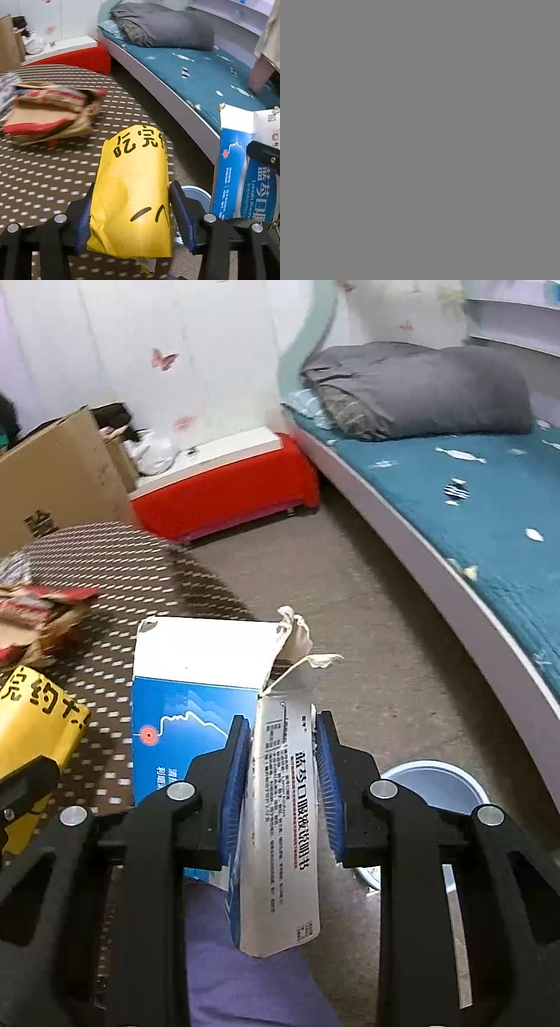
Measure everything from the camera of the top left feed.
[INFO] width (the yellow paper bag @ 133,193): 4.6 cm
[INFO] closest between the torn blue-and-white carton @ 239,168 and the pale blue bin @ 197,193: the torn blue-and-white carton
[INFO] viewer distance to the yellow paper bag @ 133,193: 9.0 cm
